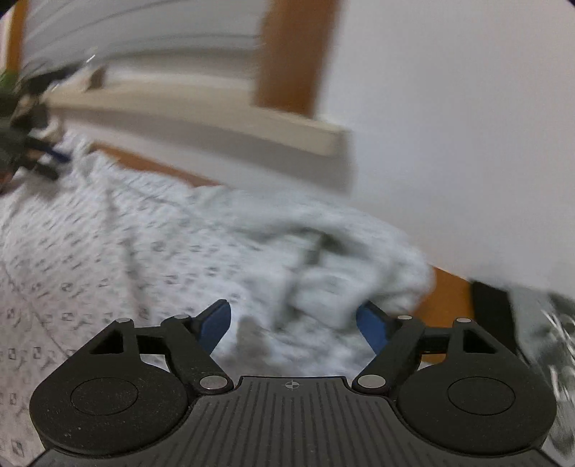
The real-world distance between the spot at (121, 187) and the spot at (237, 86) is approximately 235 millimeters.
The real-world distance between the spot at (234, 82) and the spot at (380, 111) is approximately 256 millimeters.
The real-world distance between the spot at (267, 109) and the spot at (437, 185) is approximately 193 millimeters.
